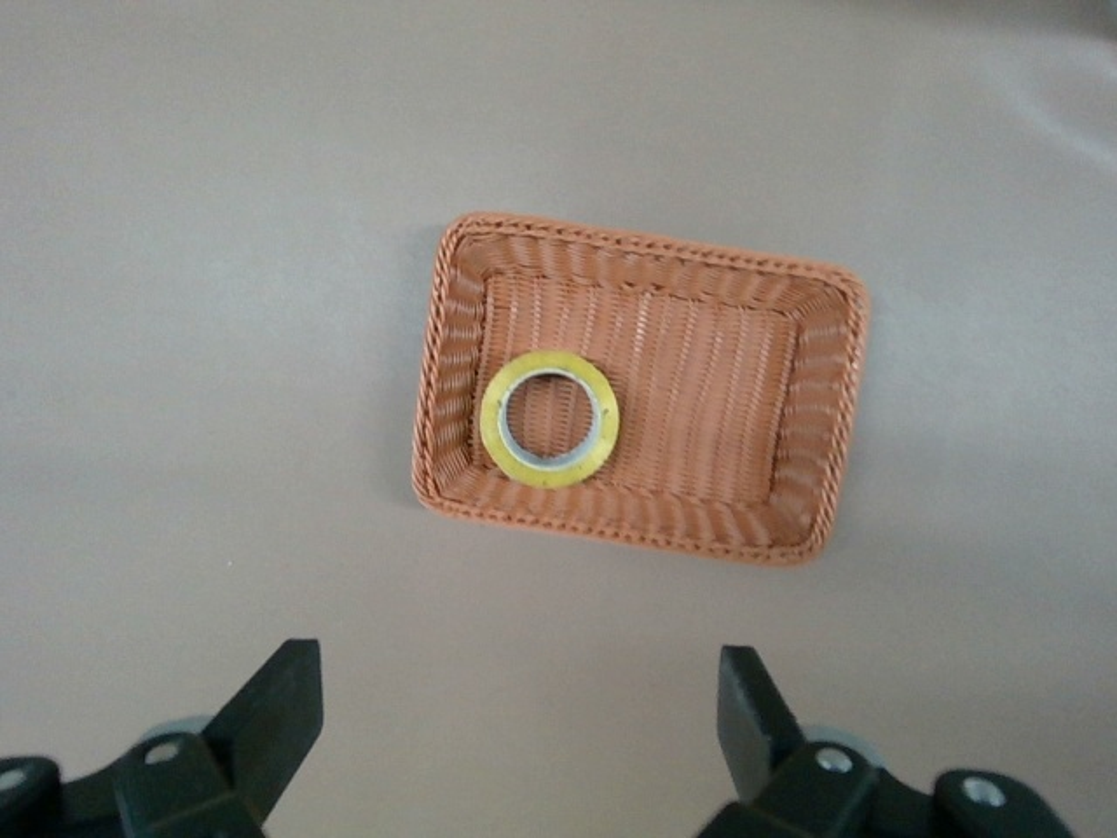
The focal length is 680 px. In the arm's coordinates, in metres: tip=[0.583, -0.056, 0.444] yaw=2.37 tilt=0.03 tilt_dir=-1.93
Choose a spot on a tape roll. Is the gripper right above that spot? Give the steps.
Tape roll: pixel (548, 472)
Going straight down, the gripper lands at: (558, 470)
Offset right in the picture: about -0.009 m
Offset up in the picture: about -0.001 m
Picture right, in the arm's axes = (cos(yaw), sin(yaw)) = (cos(2.37), sin(2.37)) = (-0.717, 0.697)
Picture up, in the arm's axes = (-sin(yaw), cos(yaw)) = (-0.697, -0.717)
Move = offset right * picture right + offset up * picture up = -0.009 * (-0.717, 0.697) + (-0.001) * (-0.697, -0.717) = (0.007, -0.006) m
Target = tip + move = (0.583, -0.056) + (0.007, -0.006) = (0.590, -0.062) m
Distance to move = sqrt(0.007^2 + (-0.006)^2) = 0.009 m
Lined up (within 0.02 m)? 0.009 < 0.02, so yes
